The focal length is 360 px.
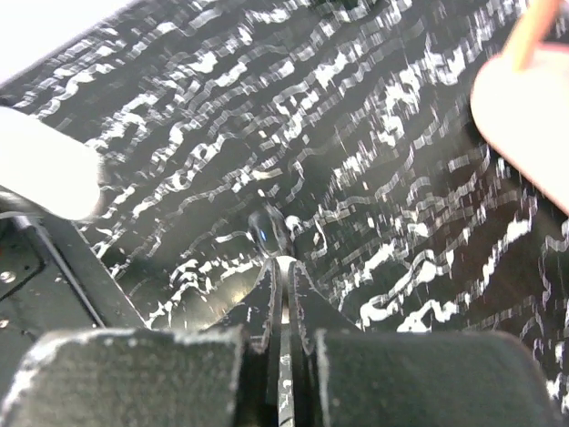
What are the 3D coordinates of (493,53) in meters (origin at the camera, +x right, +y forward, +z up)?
(0.291, 0.490, 0.223)

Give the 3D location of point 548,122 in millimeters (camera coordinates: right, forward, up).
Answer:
(299, 397, 103)

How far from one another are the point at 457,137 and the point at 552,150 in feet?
0.325

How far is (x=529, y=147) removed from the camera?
387mm

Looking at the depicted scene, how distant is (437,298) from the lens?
1.176 feet

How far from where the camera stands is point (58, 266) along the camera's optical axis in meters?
0.431

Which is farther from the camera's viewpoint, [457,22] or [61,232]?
[457,22]

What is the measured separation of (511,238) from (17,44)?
0.791m

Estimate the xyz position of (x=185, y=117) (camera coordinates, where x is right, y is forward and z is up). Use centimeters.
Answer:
(-14.1, 50.8, 13.5)

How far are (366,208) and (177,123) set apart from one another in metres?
0.289

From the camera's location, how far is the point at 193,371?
0.039 m

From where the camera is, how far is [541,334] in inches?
12.98

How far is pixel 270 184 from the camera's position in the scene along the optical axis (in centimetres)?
44.3

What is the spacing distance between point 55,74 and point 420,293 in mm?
643

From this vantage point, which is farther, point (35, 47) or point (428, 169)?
point (35, 47)

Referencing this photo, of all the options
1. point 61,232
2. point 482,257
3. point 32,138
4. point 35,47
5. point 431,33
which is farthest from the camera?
point 35,47

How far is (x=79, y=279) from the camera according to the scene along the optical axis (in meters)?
0.424

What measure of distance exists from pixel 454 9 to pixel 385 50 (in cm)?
13.4

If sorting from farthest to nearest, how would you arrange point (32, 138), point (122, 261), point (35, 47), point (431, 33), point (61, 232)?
point (35, 47) > point (431, 33) > point (61, 232) > point (122, 261) > point (32, 138)

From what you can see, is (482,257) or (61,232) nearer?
(482,257)

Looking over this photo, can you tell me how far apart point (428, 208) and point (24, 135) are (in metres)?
0.371

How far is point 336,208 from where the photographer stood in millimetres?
417

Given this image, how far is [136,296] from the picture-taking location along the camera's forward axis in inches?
15.81
